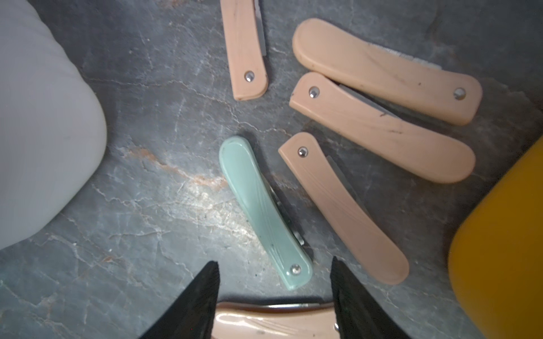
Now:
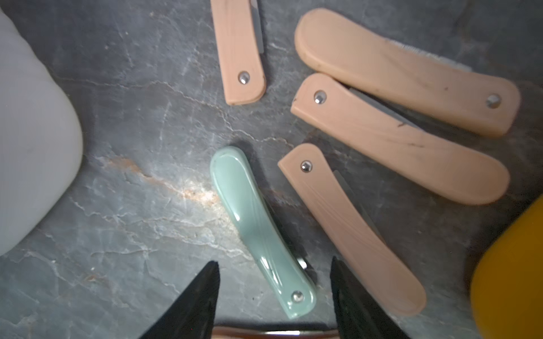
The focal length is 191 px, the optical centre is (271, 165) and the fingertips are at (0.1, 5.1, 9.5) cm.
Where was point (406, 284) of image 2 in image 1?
[391, 256]
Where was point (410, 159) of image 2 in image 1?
[391, 143]
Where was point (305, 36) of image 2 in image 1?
[301, 41]
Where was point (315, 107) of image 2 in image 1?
[310, 101]
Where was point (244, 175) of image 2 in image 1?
[249, 161]
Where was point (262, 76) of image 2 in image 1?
[265, 75]
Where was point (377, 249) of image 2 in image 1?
[365, 225]
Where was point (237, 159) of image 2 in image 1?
[244, 147]
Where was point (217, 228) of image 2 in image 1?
[224, 210]
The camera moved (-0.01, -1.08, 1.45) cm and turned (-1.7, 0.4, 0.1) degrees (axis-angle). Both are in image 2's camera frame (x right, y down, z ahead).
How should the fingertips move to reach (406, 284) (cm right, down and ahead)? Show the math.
Match in image 1: (391, 256)
Lens distortion: small
Corrected for the turn = (391, 256) rotated by (1.7, -0.4, -0.1) degrees = (388, 249)
Shift in y = 249 - 284 = -35 px
Pixels from centre = 249 - 165 = 84 px
Depth = (focal length × move down - pixels from centre × move ahead) / shift = (191 × (-1.08) - 84 × 1.45) / (-35) = (-206.28 - 121.8) / (-35) = -328.08 / (-35) = 9.4 cm
Right of the camera ≈ 6.6 cm
Down from the camera ≈ 5.5 cm
From the fingertips = (right, down, depth) - fingertips = (6.6, 5.5, 9.4) - (0.1, 5.1, 9.5) = (6.5, 0.4, -0.1) cm
If I closed now, would that point be between the fingertips? no
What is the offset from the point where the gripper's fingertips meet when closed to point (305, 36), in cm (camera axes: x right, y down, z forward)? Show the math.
Match in image 1: (301, 41)
Lens distortion: small
Corrected for the turn = (301, 41) rotated by (1.7, -0.4, -0.1) degrees = (300, 33)
Shift in x = 300 - 305 = -5 px, too small to triangulate
Depth by eye ≈ 8.6 cm
Right of the camera ≈ 1.5 cm
Down from the camera ≈ -5.5 cm
From the fingertips = (right, down, depth) - fingertips = (1.5, -5.5, 8.6) - (0.1, 5.1, 9.5) = (1.4, -10.6, -0.9) cm
If I closed now, would that point be between the fingertips? no
